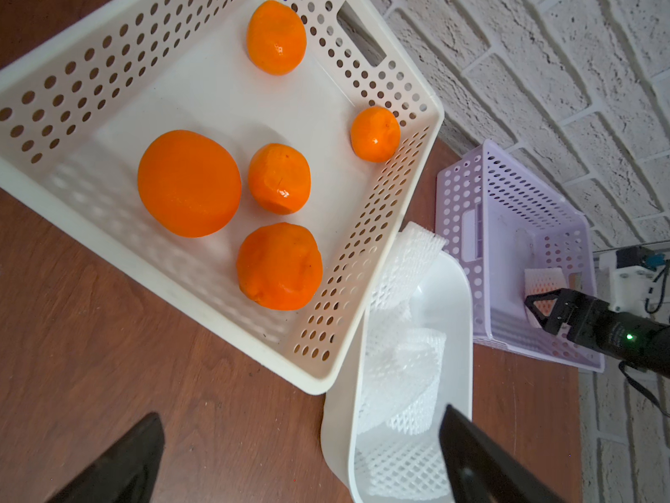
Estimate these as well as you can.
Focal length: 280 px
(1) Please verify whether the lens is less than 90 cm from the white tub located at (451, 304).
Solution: Yep
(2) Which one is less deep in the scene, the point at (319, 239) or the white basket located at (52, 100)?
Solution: The white basket located at (52, 100)
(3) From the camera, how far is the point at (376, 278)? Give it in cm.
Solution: Roughly 25.1 cm
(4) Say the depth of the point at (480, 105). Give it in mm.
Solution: Roughly 467 mm
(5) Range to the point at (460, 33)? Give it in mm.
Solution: Roughly 389 mm
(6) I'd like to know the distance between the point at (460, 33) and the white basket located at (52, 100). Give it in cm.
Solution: Roughly 44.0 cm
